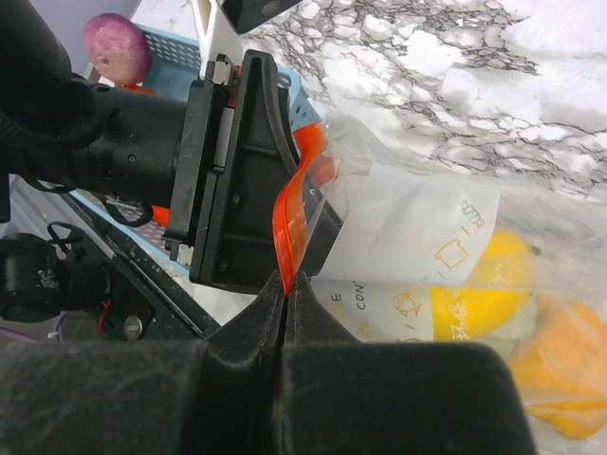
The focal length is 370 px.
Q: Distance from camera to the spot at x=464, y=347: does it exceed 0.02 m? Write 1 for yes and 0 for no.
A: 1
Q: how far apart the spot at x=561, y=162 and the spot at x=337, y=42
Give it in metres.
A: Approx. 0.257 m
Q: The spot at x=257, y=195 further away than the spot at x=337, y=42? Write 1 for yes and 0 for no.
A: 0
